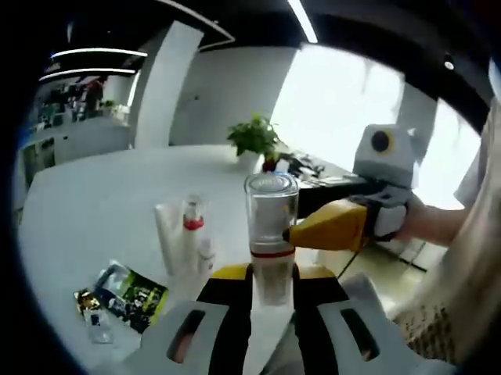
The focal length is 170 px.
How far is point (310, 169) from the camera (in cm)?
132.9
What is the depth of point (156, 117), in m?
2.029
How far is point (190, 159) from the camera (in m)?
0.919
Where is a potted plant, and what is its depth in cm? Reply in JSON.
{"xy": [254, 138], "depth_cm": 96.4}
